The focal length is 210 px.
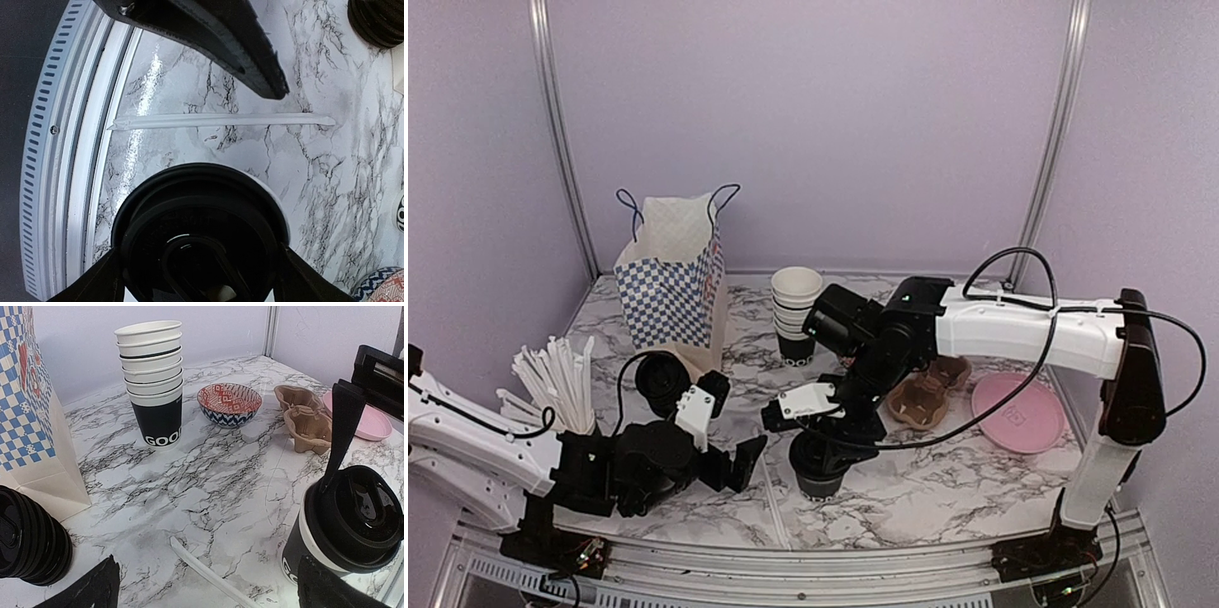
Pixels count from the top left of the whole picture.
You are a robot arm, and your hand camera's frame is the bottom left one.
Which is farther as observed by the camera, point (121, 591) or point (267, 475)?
point (267, 475)

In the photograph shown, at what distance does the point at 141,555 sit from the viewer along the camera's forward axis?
0.738ft

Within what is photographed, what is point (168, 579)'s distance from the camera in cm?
20.6

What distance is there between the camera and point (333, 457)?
122mm

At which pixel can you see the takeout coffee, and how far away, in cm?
(340, 526), 11.3 cm

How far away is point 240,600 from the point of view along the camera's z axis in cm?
18.7

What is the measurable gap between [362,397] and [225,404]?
34.3 centimetres

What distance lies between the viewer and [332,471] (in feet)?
0.41

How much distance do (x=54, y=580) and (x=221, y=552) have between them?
201 millimetres

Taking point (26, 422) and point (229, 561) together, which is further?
point (229, 561)

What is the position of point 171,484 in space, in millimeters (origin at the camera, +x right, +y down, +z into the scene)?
(-50, 33, 301)

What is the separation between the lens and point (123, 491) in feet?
0.95

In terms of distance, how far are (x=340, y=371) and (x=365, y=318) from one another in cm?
20.8

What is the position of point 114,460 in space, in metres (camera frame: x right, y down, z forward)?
(-0.153, -0.001, 0.335)

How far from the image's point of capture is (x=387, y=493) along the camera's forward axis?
4.86 inches

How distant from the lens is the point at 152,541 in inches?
9.36

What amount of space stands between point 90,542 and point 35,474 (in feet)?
0.35

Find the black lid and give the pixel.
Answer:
[356,517]

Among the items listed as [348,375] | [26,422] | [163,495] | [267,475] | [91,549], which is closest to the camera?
[26,422]
